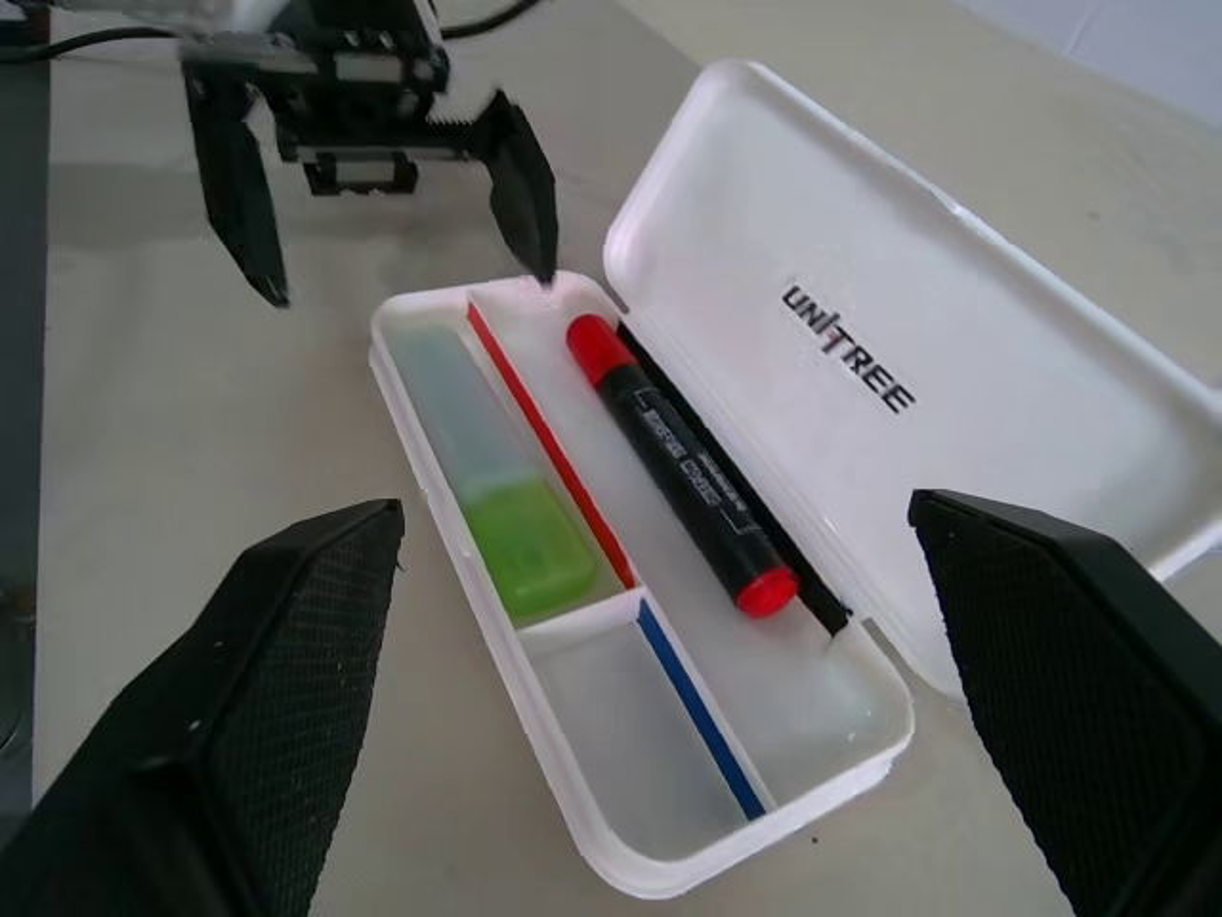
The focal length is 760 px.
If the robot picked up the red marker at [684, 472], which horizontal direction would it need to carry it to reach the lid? right
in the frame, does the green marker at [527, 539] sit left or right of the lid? left
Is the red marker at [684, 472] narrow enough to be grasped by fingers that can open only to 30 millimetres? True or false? true
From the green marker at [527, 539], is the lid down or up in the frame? up
